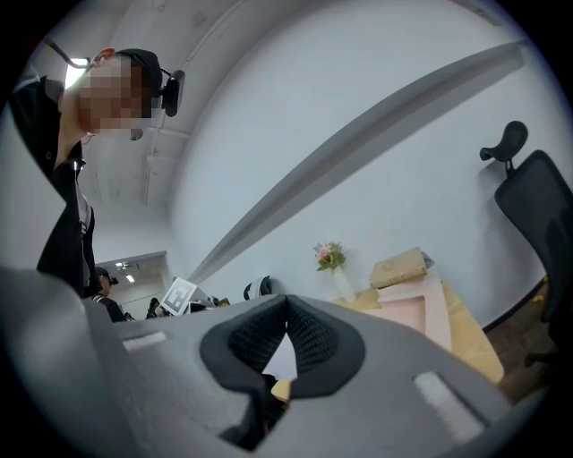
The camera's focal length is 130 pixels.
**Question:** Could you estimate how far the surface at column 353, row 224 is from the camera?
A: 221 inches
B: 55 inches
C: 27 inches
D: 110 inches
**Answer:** C

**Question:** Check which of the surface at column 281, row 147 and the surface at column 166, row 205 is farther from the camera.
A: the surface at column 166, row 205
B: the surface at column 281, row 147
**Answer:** A

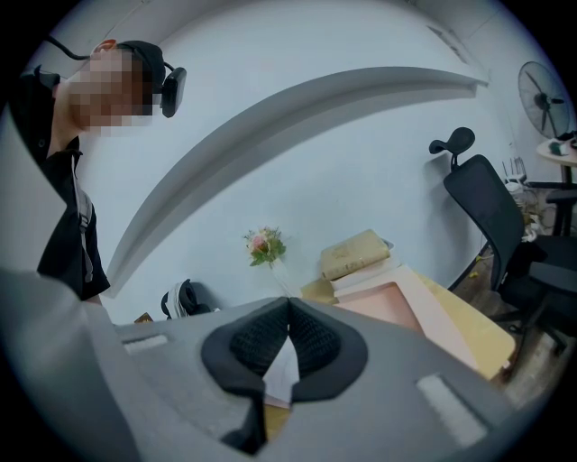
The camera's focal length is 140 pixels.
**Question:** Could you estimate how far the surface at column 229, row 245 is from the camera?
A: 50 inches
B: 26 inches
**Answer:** B

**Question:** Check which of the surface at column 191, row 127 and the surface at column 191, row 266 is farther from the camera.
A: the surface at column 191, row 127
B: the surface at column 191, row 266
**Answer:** B

